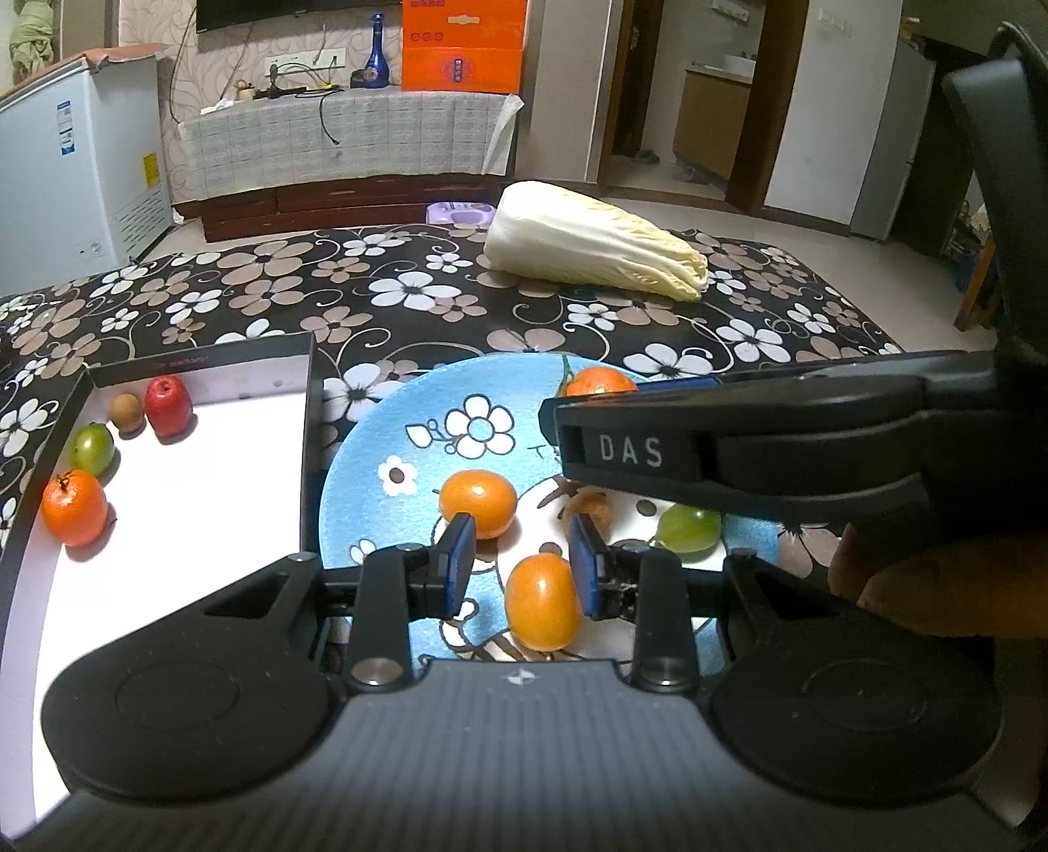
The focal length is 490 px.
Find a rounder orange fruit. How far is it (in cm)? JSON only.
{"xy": [485, 495], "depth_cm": 20.7}
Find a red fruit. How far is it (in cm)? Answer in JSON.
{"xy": [169, 406], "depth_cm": 23.2}
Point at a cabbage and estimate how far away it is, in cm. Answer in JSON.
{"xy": [547, 232], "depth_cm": 38.5}
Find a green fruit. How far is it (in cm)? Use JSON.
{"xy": [686, 527], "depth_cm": 21.3}
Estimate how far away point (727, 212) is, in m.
2.409
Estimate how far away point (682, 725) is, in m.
0.049
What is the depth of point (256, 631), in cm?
6.3
